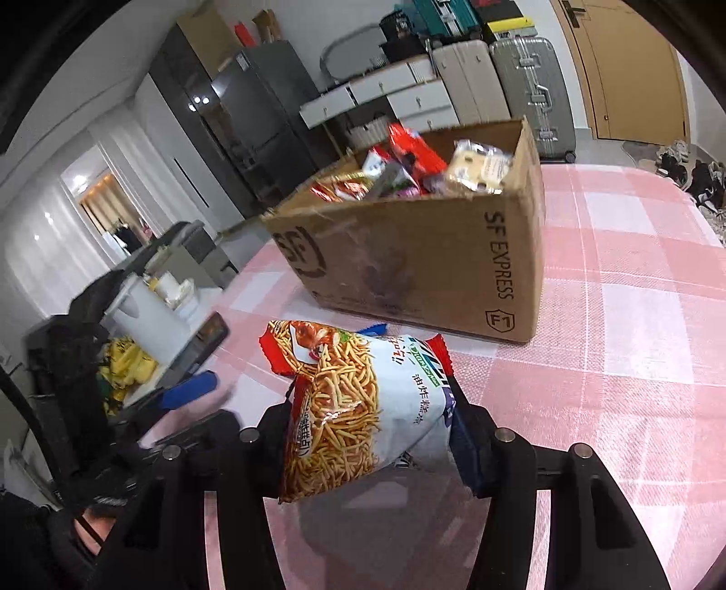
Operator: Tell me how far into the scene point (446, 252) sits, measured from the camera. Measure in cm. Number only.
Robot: 13.5
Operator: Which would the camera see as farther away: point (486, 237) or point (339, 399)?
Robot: point (486, 237)
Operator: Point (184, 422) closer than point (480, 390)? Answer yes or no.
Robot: No
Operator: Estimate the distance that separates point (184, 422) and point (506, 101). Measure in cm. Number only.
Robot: 171.3
